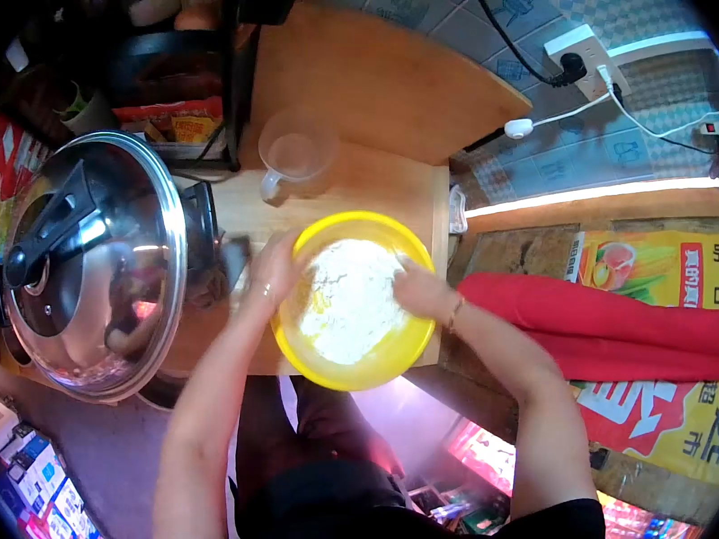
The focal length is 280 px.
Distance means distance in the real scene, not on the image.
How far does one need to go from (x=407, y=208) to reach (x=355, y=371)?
395 millimetres

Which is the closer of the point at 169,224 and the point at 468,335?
the point at 169,224

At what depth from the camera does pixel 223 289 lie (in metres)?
0.466

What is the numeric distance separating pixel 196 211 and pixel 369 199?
0.420m

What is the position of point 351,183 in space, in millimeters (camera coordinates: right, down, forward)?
(-17, -184, 576)

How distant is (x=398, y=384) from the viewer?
4.169ft

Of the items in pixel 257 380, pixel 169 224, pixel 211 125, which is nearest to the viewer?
pixel 169 224

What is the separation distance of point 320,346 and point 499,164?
61.7cm

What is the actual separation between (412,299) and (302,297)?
206 mm

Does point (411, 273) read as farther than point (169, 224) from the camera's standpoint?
Yes

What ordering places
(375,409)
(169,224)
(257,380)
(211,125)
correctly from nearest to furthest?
(169,224), (211,125), (257,380), (375,409)

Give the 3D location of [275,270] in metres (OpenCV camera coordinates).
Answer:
(-0.114, 0.001, 0.362)

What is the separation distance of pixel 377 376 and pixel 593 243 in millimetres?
528

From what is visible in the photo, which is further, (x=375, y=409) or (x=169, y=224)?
(x=375, y=409)

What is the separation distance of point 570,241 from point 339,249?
533 millimetres

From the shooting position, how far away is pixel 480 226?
0.818 metres

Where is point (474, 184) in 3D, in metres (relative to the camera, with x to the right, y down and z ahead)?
(0.338, -0.254, 0.744)

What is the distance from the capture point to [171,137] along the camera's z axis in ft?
1.102

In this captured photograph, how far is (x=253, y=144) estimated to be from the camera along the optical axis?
1.500ft

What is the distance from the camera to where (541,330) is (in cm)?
41.0

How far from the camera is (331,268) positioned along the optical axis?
537 millimetres

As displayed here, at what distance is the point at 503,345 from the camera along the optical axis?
1.012ft

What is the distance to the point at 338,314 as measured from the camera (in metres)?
0.549
